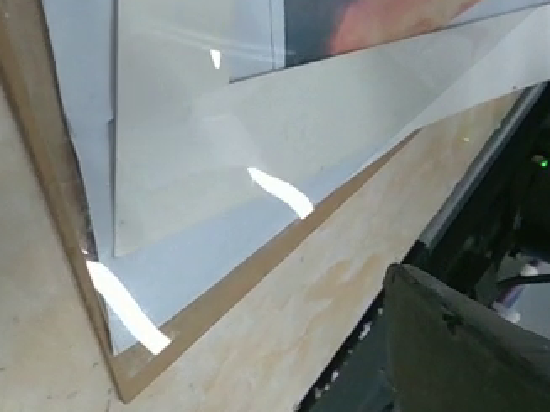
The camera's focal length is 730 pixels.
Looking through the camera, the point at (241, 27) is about 182 mm away.
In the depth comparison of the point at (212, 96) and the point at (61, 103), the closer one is the point at (61, 103).
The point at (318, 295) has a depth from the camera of 279 mm.
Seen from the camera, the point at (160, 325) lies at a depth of 202 mm.
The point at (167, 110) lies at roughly 170 mm from the camera.
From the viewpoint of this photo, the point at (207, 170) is 191 mm away.
